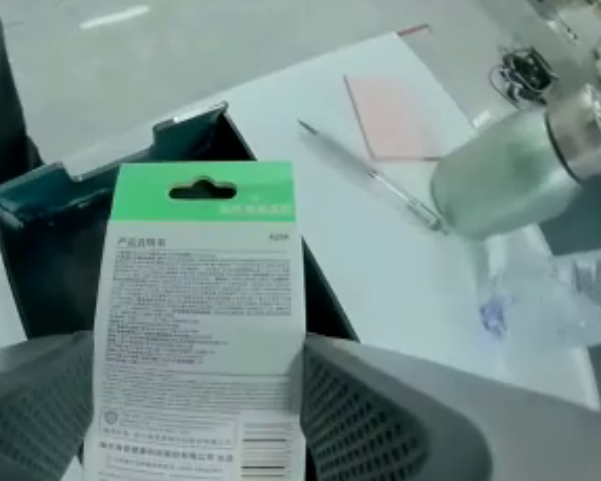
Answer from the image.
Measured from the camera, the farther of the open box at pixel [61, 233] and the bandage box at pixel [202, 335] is the open box.
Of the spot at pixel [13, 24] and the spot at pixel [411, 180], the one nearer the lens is the spot at pixel [411, 180].
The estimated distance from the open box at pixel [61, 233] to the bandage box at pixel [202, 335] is 10 centimetres.
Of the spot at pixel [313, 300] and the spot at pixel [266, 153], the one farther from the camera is the spot at pixel [266, 153].
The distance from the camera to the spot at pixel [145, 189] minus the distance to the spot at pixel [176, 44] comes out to -88 centimetres.
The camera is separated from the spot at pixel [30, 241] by 13 centimetres.
